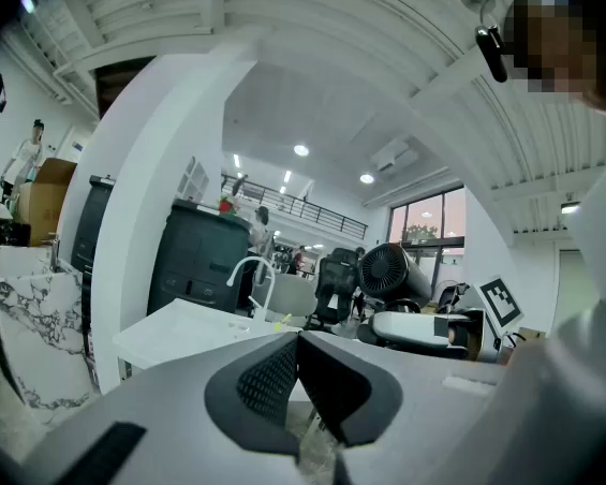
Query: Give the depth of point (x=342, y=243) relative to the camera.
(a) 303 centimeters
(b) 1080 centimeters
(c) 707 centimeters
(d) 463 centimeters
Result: (c)
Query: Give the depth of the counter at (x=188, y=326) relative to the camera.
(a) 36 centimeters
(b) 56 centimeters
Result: (b)
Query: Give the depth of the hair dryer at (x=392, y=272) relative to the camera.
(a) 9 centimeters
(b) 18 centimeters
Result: (b)
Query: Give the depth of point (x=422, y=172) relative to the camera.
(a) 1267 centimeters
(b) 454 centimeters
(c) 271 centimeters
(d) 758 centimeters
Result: (b)
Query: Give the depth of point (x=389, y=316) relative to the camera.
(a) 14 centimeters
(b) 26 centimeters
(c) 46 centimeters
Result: (a)
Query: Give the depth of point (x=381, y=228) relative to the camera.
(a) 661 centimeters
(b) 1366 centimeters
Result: (a)
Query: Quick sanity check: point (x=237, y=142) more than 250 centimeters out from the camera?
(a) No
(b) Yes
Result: (b)
